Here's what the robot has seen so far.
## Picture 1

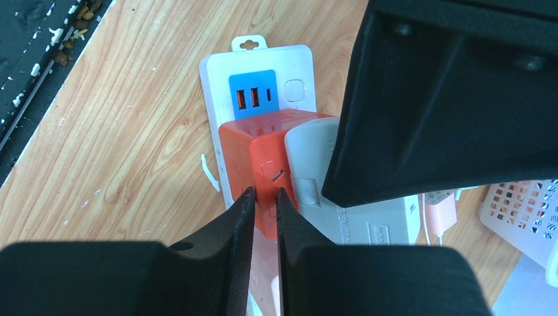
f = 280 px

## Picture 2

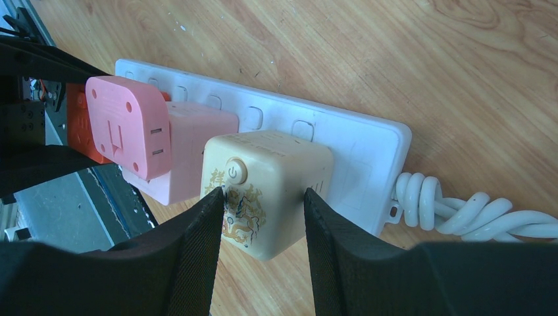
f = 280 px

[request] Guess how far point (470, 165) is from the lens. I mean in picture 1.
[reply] 82 mm from the camera.
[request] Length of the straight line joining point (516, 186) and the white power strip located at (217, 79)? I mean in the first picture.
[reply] Looks like 407 mm.
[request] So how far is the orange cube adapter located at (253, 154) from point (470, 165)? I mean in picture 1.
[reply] I'd say 90 mm.
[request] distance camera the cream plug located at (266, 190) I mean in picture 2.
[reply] Somewhere near 131 mm.
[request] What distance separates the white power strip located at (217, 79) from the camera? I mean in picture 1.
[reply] Its depth is about 178 mm.
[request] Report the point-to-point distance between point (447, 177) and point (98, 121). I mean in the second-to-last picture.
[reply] Just about 197 mm.
